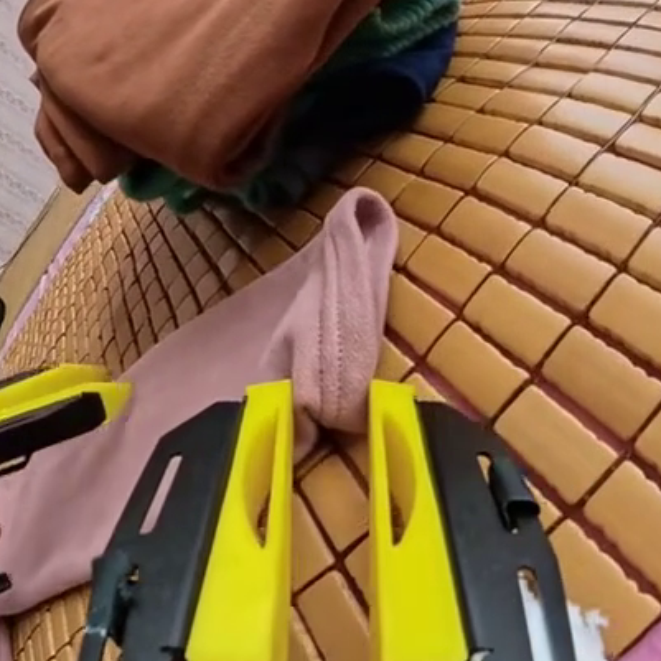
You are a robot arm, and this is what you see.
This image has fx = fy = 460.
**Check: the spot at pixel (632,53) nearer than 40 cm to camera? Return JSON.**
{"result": true}

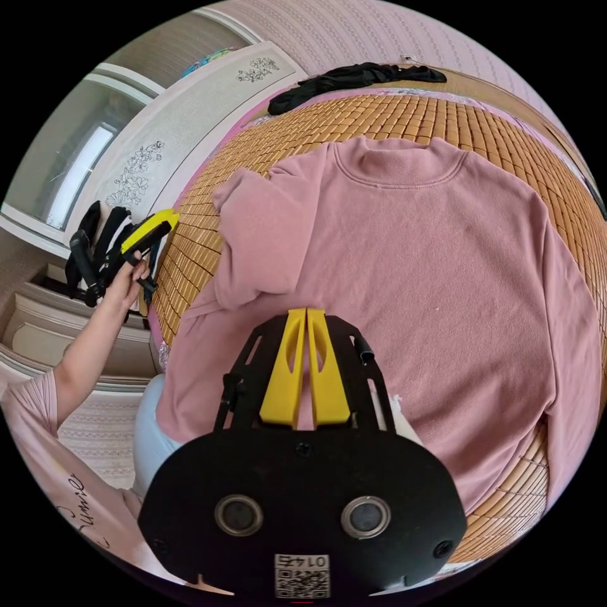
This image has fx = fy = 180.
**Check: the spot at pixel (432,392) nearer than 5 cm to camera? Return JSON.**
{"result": false}

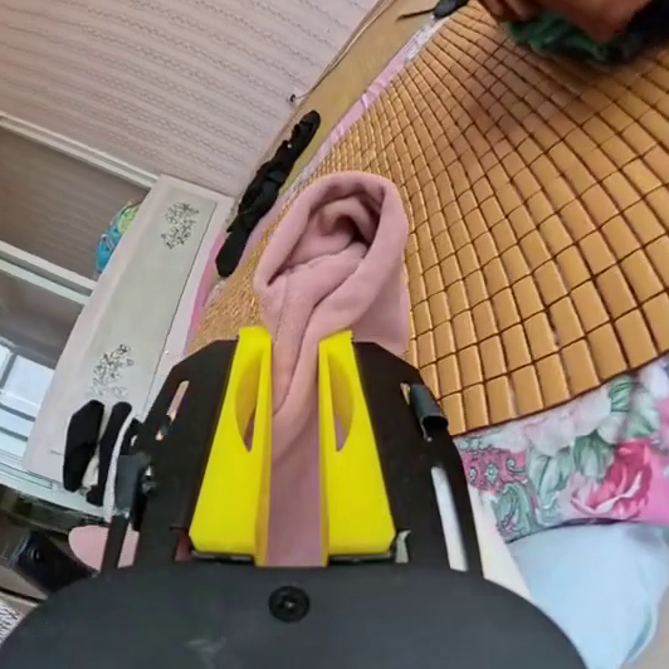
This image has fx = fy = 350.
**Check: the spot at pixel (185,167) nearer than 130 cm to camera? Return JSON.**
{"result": false}

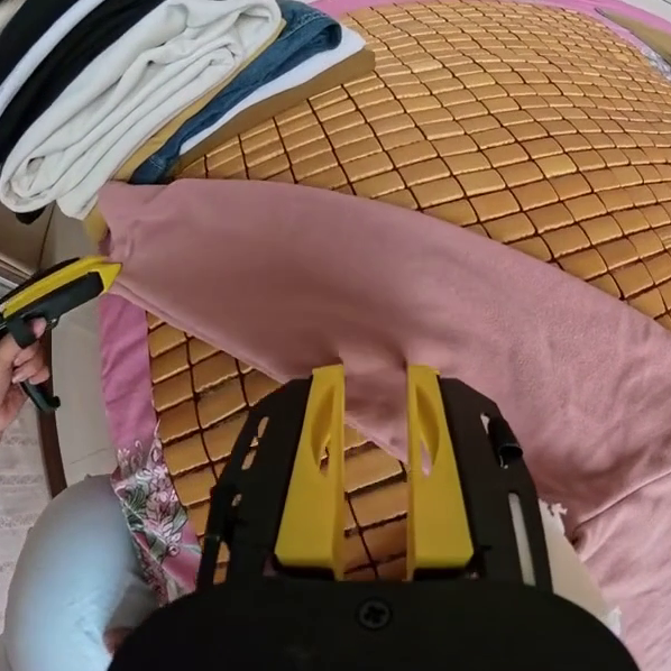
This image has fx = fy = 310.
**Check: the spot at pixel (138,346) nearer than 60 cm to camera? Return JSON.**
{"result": true}

